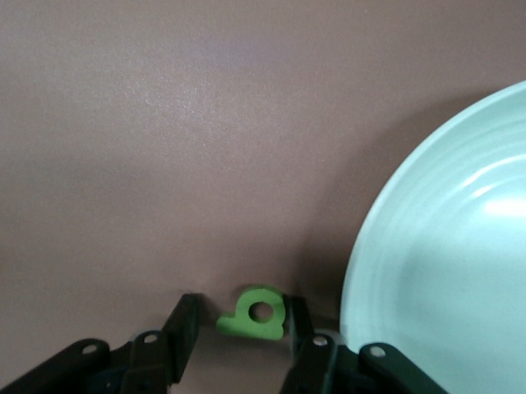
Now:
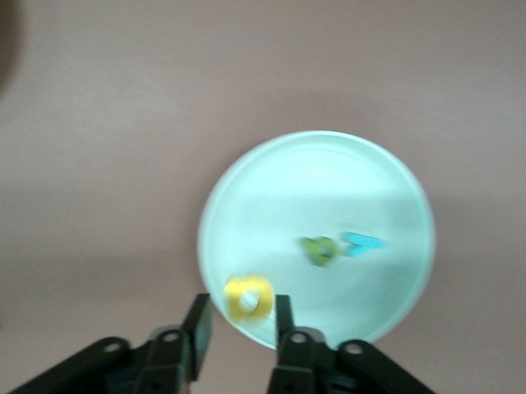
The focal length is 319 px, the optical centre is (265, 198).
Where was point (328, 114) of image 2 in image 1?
out of view
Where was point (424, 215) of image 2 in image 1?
out of view
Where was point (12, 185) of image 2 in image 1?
[26, 76]
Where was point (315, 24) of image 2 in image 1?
out of view
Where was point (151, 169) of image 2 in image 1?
[271, 98]
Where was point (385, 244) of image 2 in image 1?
out of view
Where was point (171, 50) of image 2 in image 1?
out of view
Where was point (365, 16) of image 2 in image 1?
out of view
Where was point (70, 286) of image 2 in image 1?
[71, 277]
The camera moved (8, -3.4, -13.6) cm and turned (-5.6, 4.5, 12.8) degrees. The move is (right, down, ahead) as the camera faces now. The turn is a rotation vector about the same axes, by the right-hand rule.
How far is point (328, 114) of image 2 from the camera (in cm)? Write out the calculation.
Match in image 1: out of view, so can't triangulate
Depth by eye ~ 28.1 cm
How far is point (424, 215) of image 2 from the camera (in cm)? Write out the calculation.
Match in image 1: out of view, so can't triangulate
Depth by eye ~ 27.1 cm
